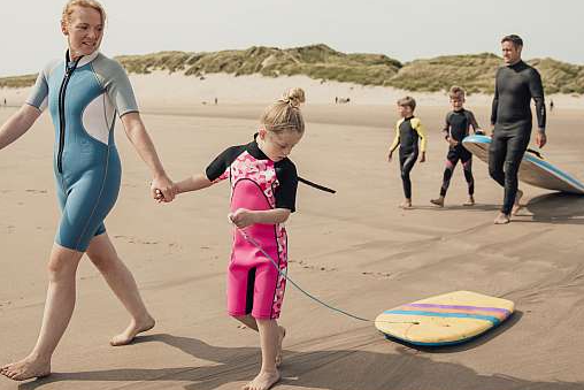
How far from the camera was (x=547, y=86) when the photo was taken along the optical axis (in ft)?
146

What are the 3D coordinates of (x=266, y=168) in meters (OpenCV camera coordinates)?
(-0.15, -0.15, 3.49)

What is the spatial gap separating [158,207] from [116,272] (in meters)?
4.55

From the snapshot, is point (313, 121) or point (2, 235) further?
point (313, 121)

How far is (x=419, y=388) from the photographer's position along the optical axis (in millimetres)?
3695

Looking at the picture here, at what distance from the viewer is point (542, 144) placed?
26.0 feet

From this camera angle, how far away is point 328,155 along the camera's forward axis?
14.9 metres

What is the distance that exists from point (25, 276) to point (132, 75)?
76.6m

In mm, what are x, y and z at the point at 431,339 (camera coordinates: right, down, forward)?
(925, 957, 4157)

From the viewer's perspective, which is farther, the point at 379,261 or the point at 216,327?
the point at 379,261

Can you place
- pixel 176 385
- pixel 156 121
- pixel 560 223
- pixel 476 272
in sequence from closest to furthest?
pixel 176 385 < pixel 476 272 < pixel 560 223 < pixel 156 121

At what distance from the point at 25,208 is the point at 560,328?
21.6 feet

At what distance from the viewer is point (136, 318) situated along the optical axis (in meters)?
4.29

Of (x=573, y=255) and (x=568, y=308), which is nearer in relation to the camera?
(x=568, y=308)

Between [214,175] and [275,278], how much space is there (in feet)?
2.26

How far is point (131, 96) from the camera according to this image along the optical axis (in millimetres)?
3666

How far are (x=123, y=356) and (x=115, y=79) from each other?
180 cm

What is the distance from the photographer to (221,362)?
403 centimetres

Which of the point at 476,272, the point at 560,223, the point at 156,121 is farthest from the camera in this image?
the point at 156,121

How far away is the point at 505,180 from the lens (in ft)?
27.0

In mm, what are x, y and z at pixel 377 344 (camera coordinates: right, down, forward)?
(589, 1026, 4320)

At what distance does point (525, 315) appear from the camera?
4.83 metres

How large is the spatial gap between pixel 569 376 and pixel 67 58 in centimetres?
360
